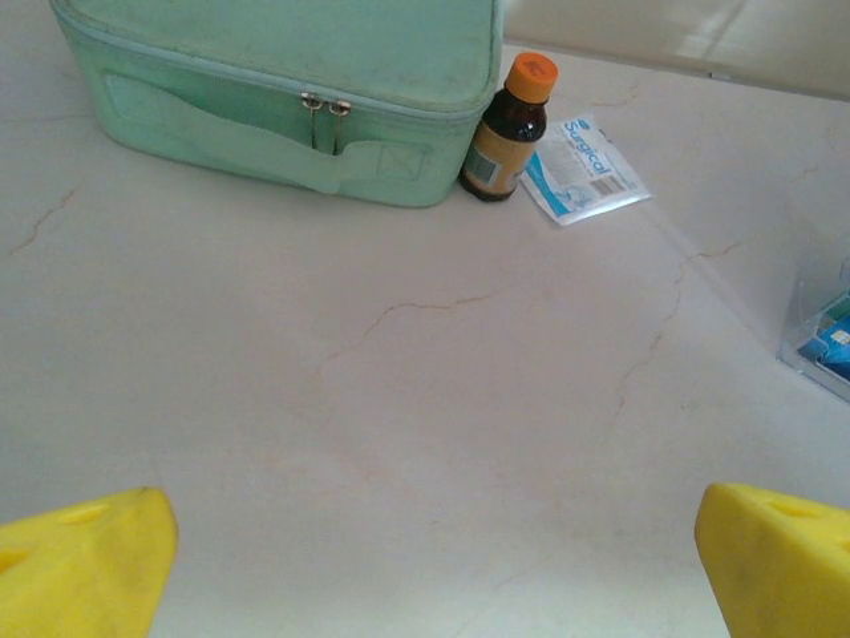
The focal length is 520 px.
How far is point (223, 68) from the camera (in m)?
0.277
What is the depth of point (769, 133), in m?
0.510
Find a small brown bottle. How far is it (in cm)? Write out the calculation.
Pixel: (511, 125)
Edges: (476, 195), (547, 58)
Size in the image = √((547 - 476)² + (195 - 58)²) = 154 px
True size ≈ 10.0 cm
Depth = focal length · true size / size in the image = 520 · 10.0 / 154 = 33.8 cm
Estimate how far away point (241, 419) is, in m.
0.277
